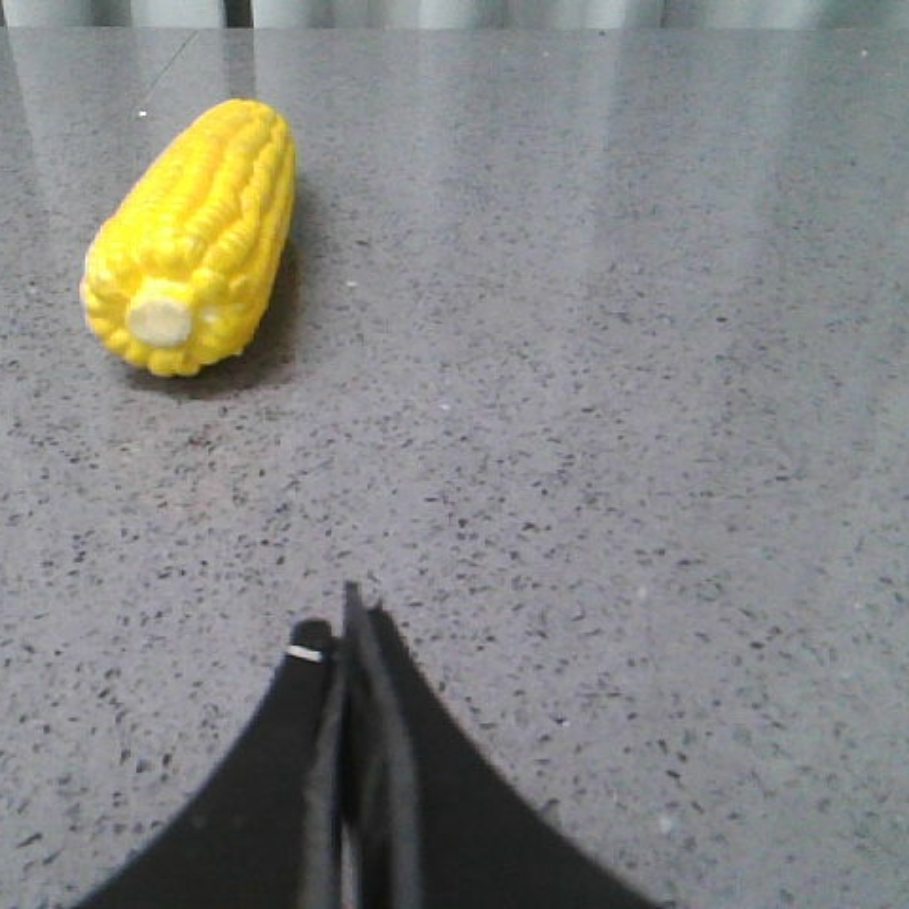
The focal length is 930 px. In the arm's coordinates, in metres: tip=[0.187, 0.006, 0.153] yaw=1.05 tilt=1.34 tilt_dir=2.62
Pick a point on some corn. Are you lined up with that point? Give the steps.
Corn: at (197, 233)
Going straight down, the gripper lands at: (369, 901)
Offset right in the image ≈ -0.036 m
Offset up in the image ≈ 0.148 m
Image right, in the arm's axes = (cos(yaw), sin(yaw)) = (cos(1.05), sin(1.05)) = (0.498, 0.867)
Image up, in the arm's axes = (-sin(yaw), cos(yaw)) = (-0.867, 0.498)
Move = offset right * image right + offset up * image up = -0.036 * (0.498, 0.867) + 0.148 * (-0.867, 0.498) = (-0.146, 0.042) m
Goal = tip + move = (0.187, 0.006) + (-0.146, 0.042) = (0.041, 0.048) m
Distance to move = sqrt((-0.146)^2 + 0.042^2) = 0.152 m
Lined up (within 0.02 m)? 0.152 >= 0.02, so no
